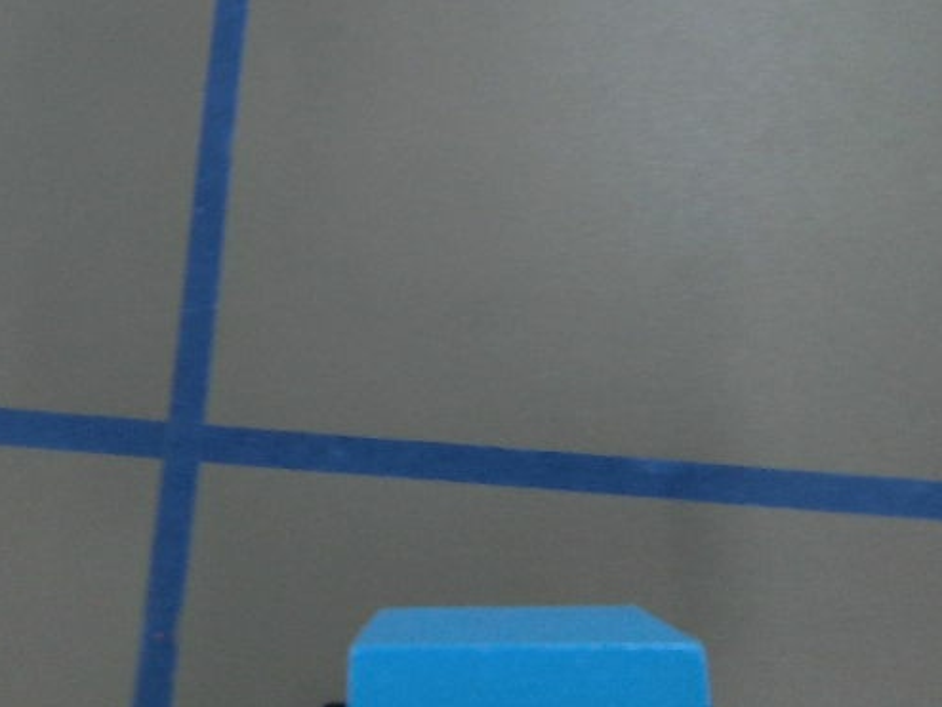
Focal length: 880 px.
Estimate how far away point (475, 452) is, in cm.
23.3
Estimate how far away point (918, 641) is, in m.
0.219
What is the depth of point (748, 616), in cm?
22.1
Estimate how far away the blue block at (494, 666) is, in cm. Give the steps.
Actual size ≈ 5.0 cm
Opposite edges: (349, 666), (706, 666)
Size in pixels = 706 − 349 = 357 px
Distance from the camera = focal length × actual size ÷ size in pixels = 880 × 5.0 ÷ 357 = 12.3 cm
